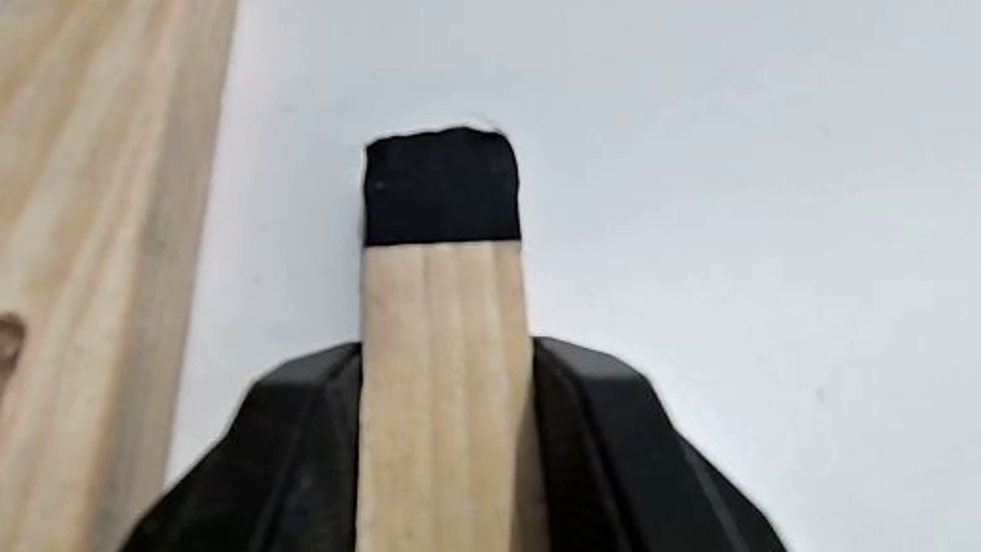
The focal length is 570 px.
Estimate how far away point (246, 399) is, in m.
0.074
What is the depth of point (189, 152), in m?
0.117
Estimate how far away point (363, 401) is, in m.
0.090
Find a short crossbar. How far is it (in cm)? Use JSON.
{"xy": [439, 292], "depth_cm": 9.5}
